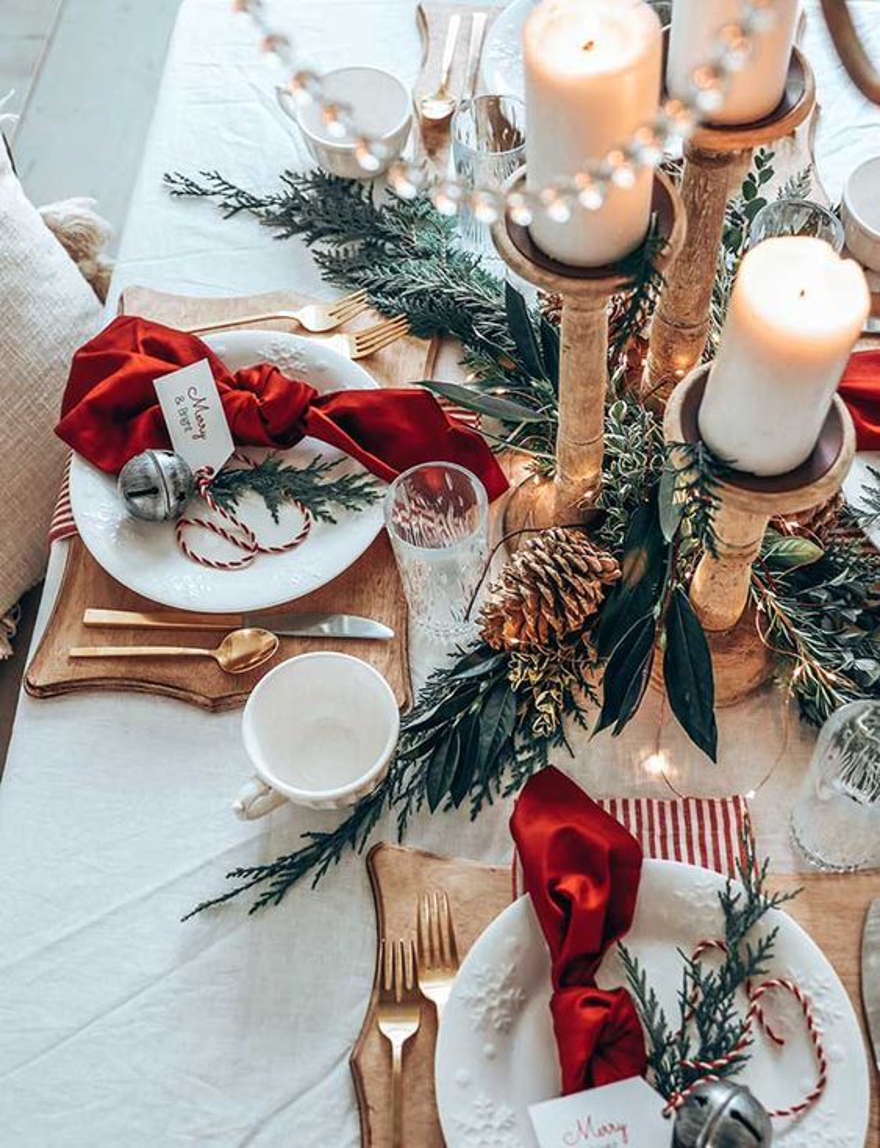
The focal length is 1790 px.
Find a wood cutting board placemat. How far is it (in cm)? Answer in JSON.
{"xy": [207, 674], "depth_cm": 133.2}
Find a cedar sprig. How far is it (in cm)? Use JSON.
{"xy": [422, 771], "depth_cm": 127.7}
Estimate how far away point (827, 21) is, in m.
1.643
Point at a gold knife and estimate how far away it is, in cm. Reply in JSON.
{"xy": [239, 621], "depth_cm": 135.0}
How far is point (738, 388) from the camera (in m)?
1.086
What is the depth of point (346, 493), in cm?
138.4
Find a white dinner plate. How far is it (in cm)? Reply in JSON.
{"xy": [268, 571], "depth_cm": 136.1}
